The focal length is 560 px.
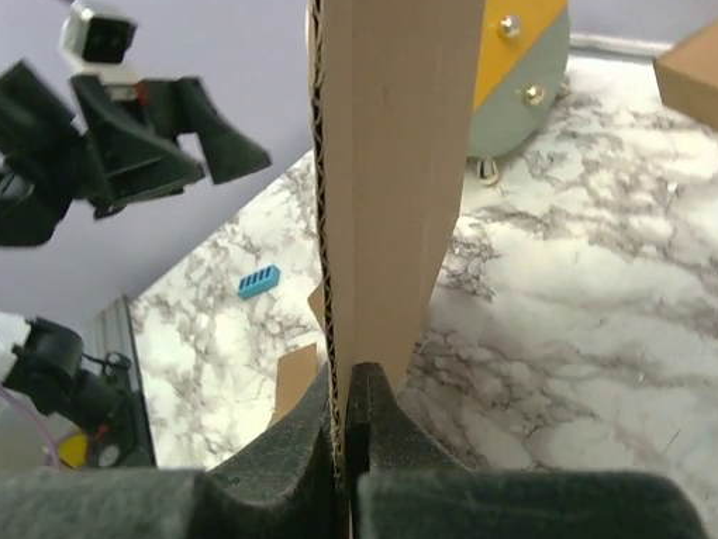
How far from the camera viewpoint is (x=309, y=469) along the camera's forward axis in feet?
0.250

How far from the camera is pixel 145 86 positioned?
1.614 ft

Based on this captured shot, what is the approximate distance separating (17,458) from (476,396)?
27.47 inches

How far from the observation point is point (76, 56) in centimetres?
45.7

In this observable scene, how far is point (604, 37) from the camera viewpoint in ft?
2.284

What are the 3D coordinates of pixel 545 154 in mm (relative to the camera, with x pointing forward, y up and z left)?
(606, 126, -204)

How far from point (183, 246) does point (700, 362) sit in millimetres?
820

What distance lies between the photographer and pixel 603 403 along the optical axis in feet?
1.248

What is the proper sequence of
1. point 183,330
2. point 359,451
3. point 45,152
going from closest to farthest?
point 359,451
point 45,152
point 183,330

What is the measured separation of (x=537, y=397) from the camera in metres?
0.411

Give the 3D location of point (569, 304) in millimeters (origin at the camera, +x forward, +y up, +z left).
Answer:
(453, -29, -175)

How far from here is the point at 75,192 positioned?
52.6 centimetres

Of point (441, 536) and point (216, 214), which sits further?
point (216, 214)

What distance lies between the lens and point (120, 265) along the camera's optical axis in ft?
3.122

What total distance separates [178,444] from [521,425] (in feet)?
1.290

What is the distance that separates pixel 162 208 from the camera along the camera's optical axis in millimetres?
942

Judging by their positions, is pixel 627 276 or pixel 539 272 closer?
pixel 627 276

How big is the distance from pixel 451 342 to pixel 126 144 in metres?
0.313

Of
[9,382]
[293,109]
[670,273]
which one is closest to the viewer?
[670,273]

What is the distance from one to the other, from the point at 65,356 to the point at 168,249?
343mm

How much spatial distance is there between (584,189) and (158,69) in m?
0.652

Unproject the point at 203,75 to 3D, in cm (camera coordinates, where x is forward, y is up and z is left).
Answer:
(88.6, 30.2, 24.2)
